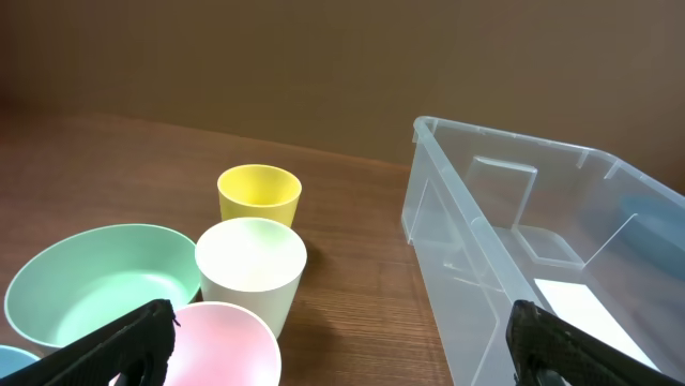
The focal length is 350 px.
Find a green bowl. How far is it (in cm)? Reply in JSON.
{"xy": [120, 266], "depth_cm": 29.8}
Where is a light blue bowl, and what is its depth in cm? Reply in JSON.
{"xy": [17, 358], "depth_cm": 18.9}
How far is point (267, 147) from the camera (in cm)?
59.5
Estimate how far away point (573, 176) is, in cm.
46.9
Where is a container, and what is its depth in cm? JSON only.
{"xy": [541, 224], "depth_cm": 50.6}
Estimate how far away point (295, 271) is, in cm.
23.6
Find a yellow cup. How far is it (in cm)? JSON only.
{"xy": [260, 188], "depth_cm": 35.9}
